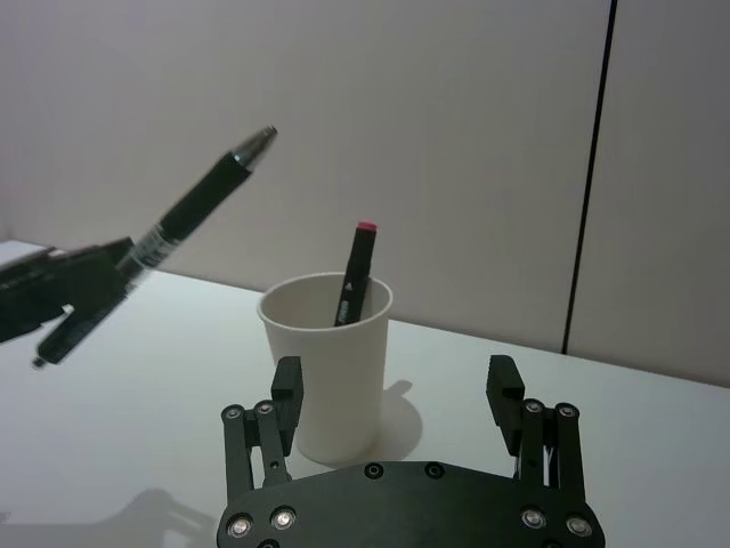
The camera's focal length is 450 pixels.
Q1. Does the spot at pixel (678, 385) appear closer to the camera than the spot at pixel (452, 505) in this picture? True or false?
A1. false

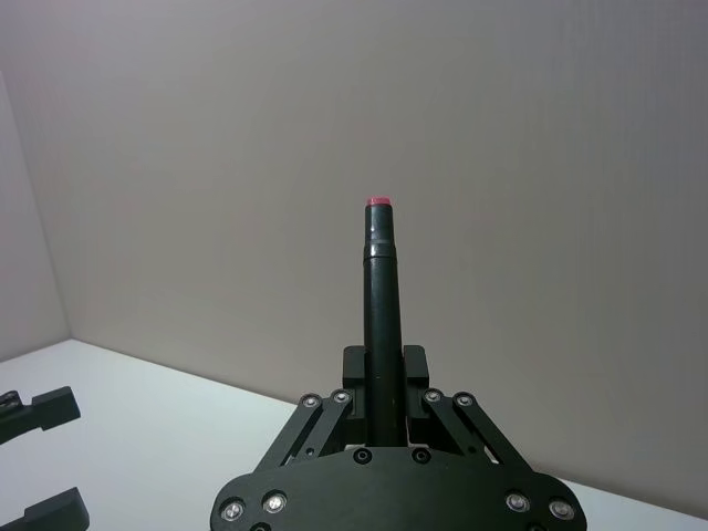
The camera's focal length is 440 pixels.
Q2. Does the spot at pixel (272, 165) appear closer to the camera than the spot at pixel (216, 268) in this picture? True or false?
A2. true

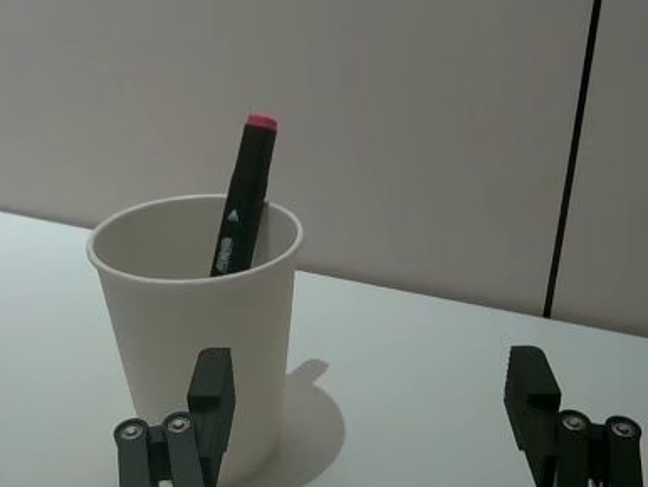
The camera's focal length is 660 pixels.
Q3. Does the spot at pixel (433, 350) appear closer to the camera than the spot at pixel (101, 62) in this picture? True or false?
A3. true

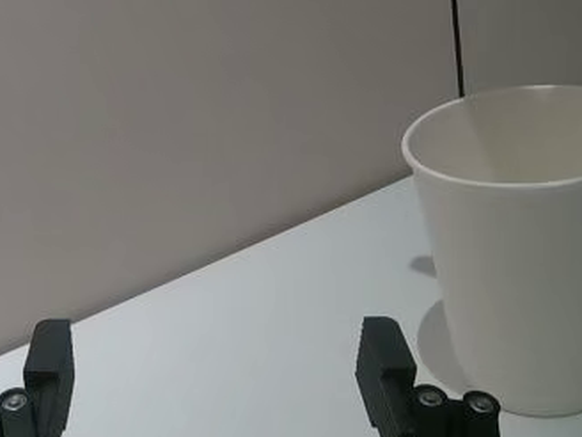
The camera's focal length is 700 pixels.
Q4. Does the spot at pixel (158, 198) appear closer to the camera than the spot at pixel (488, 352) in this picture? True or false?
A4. false

